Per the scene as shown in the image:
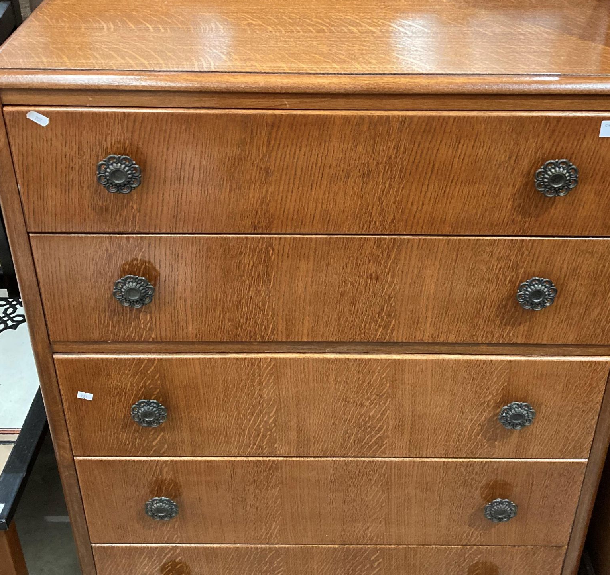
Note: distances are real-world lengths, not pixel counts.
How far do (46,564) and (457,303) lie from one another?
1062 millimetres

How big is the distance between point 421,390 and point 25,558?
981 mm

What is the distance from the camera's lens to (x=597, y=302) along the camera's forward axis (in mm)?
957

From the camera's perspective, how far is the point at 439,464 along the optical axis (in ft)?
3.64

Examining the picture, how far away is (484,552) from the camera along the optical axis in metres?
1.20

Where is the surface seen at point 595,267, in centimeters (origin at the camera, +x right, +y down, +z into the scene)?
(37, -3, 93)

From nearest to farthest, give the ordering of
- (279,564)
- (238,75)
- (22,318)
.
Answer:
(238,75) < (279,564) < (22,318)

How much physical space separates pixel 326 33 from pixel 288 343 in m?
0.40

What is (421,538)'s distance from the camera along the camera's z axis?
1.19 m

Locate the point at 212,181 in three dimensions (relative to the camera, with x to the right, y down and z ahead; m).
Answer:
(-0.11, -0.12, 0.88)

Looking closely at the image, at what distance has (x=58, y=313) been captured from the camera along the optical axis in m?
0.98

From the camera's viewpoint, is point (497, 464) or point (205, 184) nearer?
point (205, 184)

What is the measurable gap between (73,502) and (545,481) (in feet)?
2.38

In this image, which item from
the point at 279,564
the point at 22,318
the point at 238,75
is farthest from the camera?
the point at 22,318

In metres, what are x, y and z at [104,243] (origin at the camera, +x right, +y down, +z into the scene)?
(-0.24, -0.05, 0.92)

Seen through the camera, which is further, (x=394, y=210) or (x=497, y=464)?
(x=497, y=464)

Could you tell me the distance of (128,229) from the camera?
0.91m

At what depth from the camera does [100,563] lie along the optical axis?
4.00 feet

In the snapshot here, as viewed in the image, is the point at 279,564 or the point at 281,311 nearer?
the point at 281,311

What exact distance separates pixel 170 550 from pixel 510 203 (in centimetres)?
77

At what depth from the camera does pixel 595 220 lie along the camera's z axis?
2.94 feet

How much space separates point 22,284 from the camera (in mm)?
956

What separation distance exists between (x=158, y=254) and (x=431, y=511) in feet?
1.94
